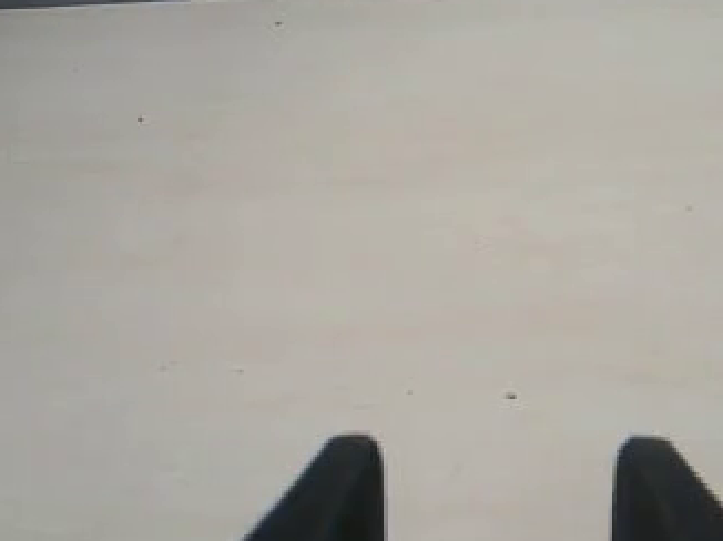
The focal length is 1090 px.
Does the gap between the lens and the surface at column 216, row 522 exceed 6 inches? (Y/N)
Answer:
Y
For my depth test, please say which of the surface at column 469, row 537 and the surface at column 3, row 382 is the farther object. Tell me briefly.
Answer:
The surface at column 3, row 382 is further.
Range to the surface at column 395, row 127? Tell me briefly.
Answer:
It's roughly 20 inches from the lens.
